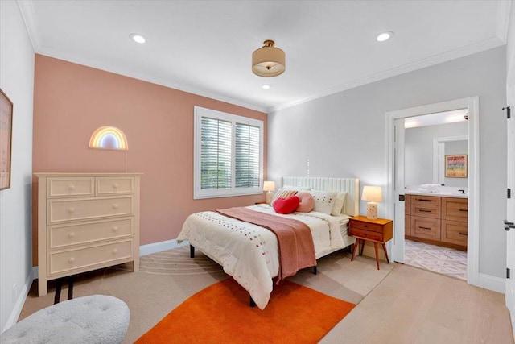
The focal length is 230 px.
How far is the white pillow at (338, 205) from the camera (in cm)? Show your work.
Edge pixels: (342, 192), (335, 215)
True span ≈ 39.0 cm
Span in pixels = sqrt((342 - 335)^2 + (215 - 192)^2) = 24 px
Distance = focal length * true span / span in pixels = 230 * 39.0 / 24 = 373.8 cm
